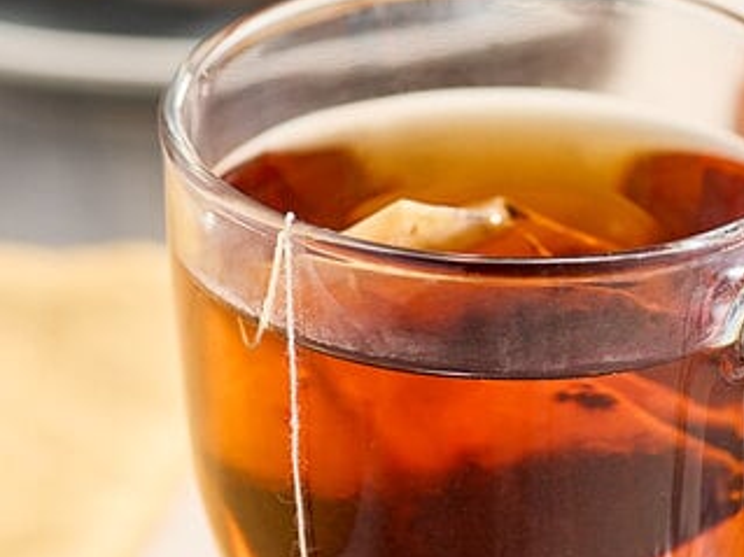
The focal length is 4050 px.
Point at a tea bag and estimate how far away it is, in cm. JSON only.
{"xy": [476, 229], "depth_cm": 50.8}
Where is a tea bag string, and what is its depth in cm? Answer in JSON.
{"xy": [299, 502], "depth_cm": 50.2}
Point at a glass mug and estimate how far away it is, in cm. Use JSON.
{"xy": [525, 425], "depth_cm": 49.0}
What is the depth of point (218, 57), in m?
0.52
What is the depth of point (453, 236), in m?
0.51
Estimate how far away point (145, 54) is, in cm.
69.6
